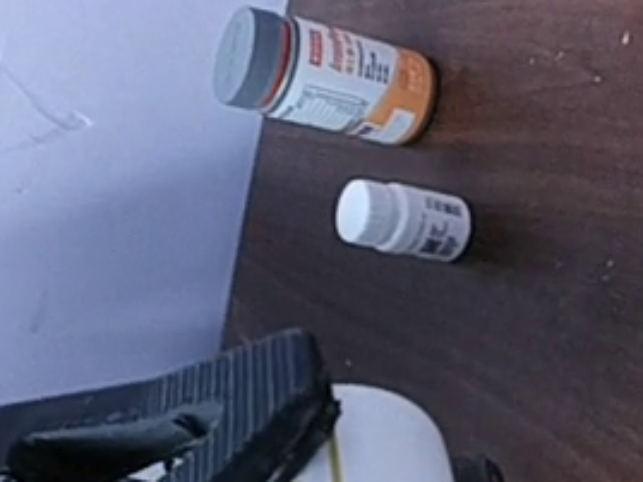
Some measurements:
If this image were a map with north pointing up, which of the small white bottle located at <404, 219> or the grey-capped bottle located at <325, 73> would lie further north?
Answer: The grey-capped bottle.
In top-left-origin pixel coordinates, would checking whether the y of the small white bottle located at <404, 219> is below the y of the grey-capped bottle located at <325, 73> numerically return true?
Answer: No.
